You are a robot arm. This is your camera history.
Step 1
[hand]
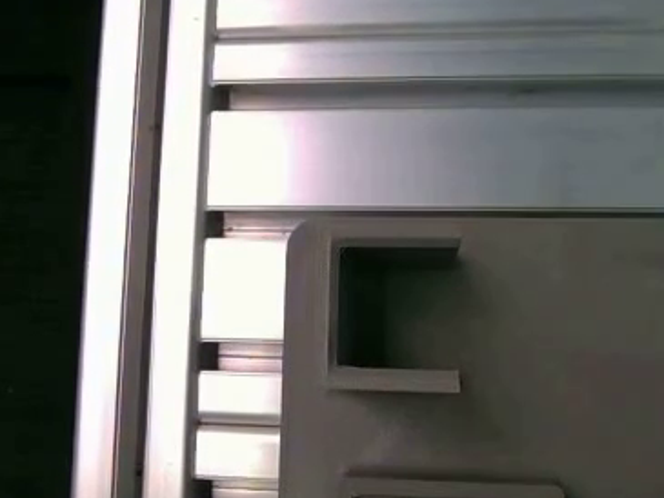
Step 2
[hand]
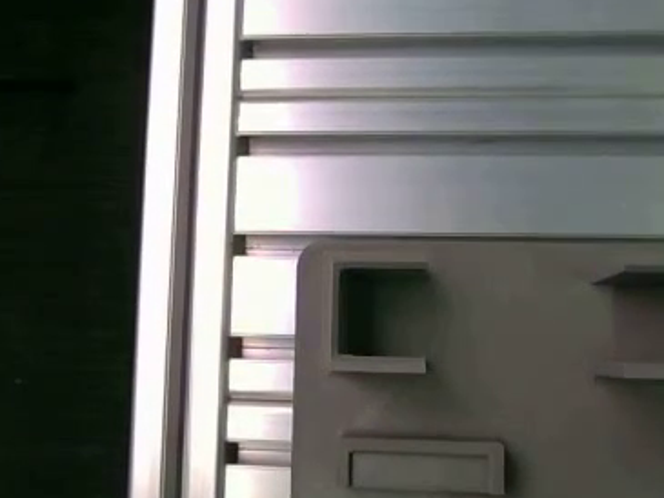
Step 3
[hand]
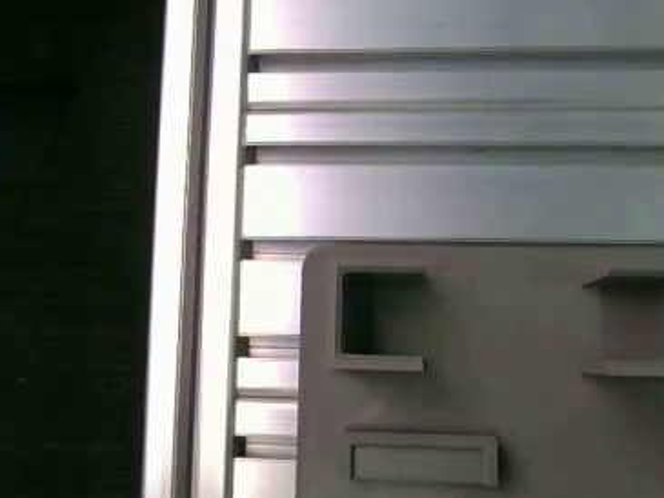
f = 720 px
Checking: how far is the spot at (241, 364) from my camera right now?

29.2 cm

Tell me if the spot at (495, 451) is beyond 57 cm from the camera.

no

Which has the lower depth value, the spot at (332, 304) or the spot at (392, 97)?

the spot at (332, 304)

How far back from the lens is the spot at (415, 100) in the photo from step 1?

21.8 cm

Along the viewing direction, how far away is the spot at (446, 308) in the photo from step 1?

20.0 cm

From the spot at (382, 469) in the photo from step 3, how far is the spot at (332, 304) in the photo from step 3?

7.0 cm

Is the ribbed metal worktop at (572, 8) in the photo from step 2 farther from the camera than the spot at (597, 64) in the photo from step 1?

yes

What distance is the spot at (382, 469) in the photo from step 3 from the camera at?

26.6 cm

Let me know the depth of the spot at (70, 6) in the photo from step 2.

121.9 cm

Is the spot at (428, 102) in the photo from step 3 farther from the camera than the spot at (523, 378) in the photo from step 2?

yes

